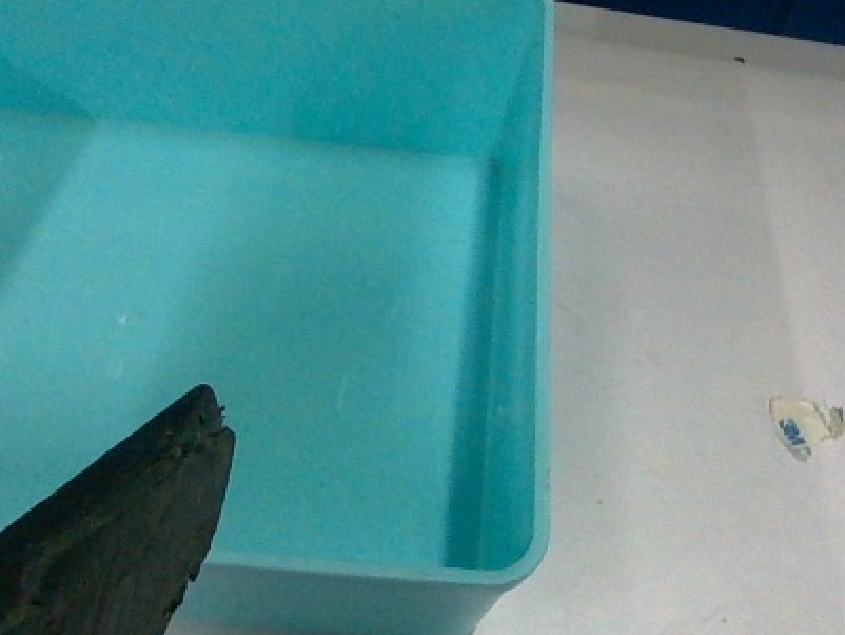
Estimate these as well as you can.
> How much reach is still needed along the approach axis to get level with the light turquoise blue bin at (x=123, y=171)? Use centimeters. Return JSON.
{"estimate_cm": 27.4}
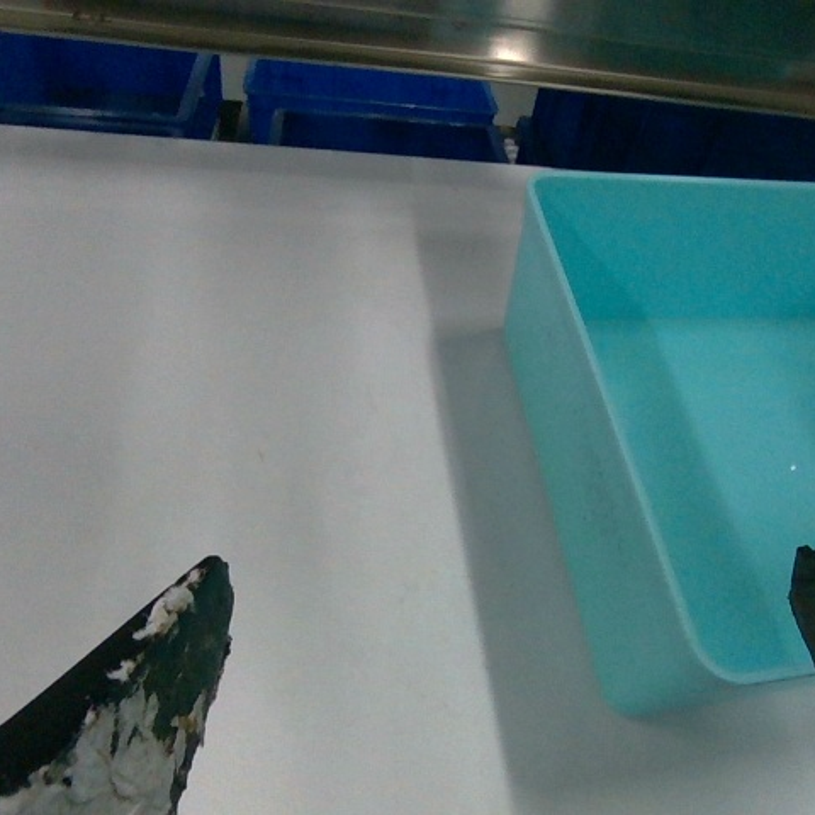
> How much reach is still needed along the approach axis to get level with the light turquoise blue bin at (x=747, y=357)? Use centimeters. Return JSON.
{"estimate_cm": 31.0}
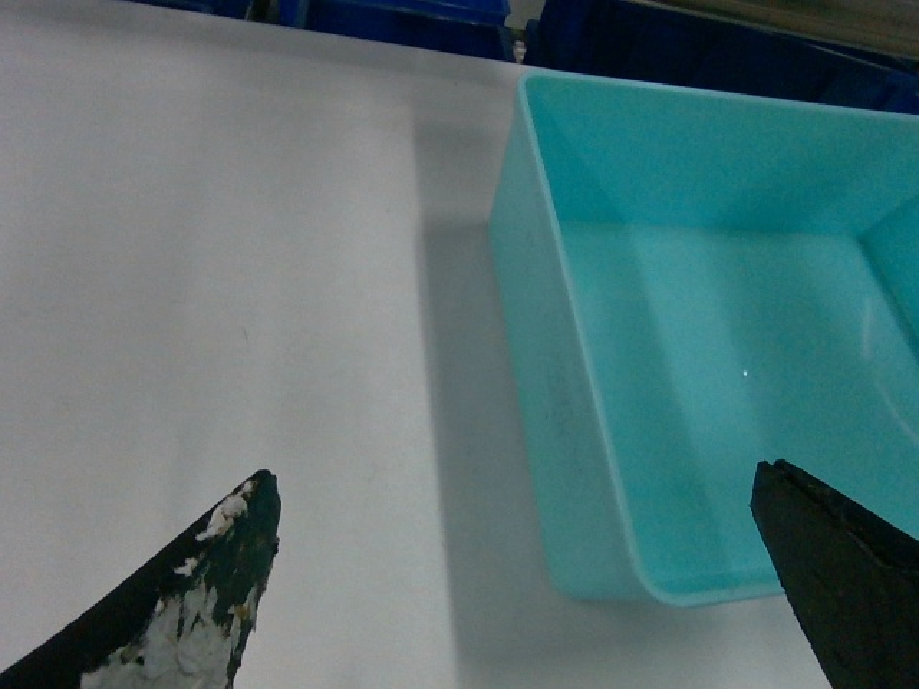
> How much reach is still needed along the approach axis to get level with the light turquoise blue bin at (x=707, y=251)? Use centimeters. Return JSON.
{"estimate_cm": 29.5}
